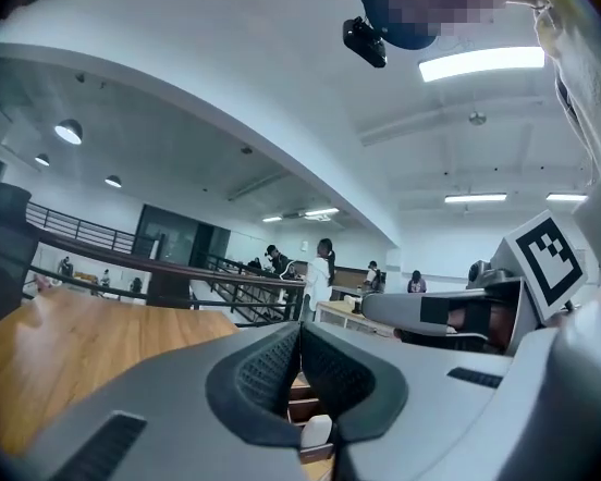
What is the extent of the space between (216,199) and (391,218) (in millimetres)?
5789

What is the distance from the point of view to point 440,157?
2.40m

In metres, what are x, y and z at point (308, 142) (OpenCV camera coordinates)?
(0.094, -1.133, 1.736)

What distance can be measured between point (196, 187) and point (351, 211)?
5.44 metres

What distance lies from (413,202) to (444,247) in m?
1.45

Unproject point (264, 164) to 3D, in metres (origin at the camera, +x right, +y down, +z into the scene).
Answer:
(-0.941, -1.965, 4.014)

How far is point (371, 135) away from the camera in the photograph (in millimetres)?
2469

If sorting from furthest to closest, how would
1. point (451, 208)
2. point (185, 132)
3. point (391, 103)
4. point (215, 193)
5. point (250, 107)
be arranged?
point (215, 193) > point (451, 208) > point (185, 132) > point (391, 103) > point (250, 107)

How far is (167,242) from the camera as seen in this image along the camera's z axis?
5.07 m

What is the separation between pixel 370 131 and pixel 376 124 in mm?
145

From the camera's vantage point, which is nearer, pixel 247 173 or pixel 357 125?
pixel 357 125

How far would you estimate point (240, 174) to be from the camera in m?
4.61

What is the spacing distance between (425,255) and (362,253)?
183.7 centimetres

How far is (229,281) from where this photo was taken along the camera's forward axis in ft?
3.87

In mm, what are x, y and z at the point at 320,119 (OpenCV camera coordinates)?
(270, -1624, 1916)

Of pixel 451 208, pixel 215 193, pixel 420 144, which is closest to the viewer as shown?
pixel 420 144

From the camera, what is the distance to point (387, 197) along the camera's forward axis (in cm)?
361.5

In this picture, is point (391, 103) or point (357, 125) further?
point (357, 125)

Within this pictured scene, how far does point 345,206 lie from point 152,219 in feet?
21.06

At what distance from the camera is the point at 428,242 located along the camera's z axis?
379.0 centimetres

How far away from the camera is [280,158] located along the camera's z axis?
157.9 centimetres

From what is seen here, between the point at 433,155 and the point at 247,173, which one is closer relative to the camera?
the point at 433,155

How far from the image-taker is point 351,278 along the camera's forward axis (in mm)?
5012
